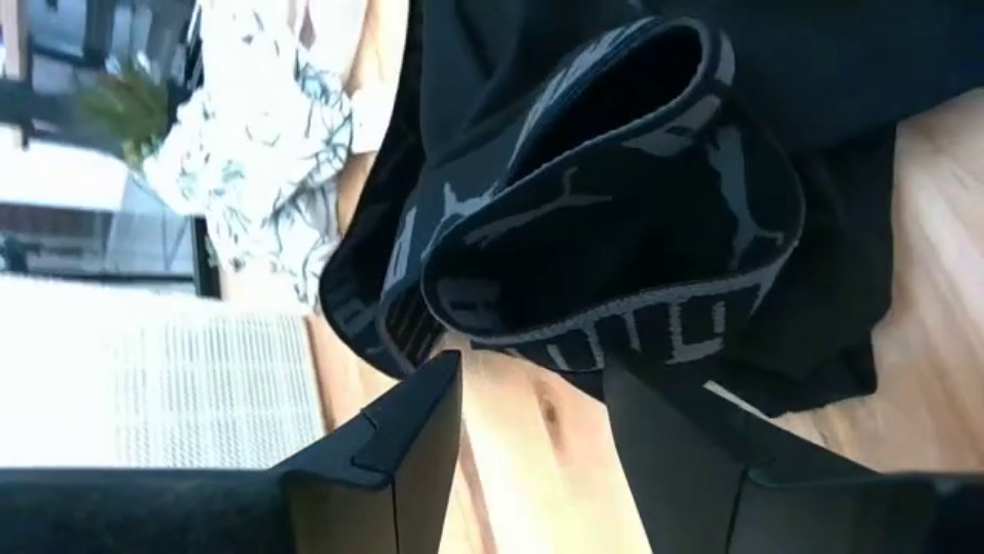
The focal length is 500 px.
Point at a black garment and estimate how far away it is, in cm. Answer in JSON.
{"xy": [525, 290], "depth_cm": 13.7}
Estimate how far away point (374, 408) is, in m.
0.07
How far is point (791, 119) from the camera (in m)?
0.11
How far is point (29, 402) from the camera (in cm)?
21.9
